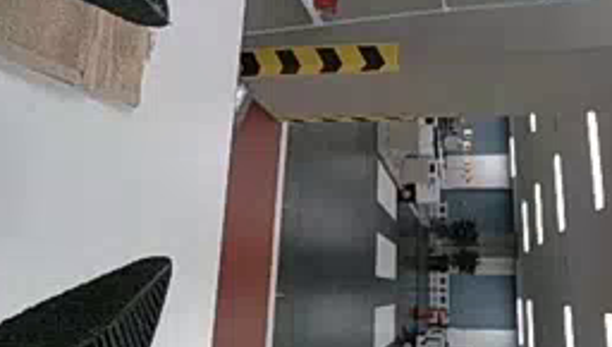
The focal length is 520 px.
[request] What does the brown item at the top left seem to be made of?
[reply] Fabric
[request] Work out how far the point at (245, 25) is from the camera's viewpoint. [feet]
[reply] 7.7 ft.
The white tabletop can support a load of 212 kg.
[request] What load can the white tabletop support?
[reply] 212 kg
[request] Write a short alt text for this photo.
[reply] A sideways view from a gripper over a white surface, with a large indoor workspace in the background.
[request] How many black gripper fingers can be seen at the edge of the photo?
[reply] Two
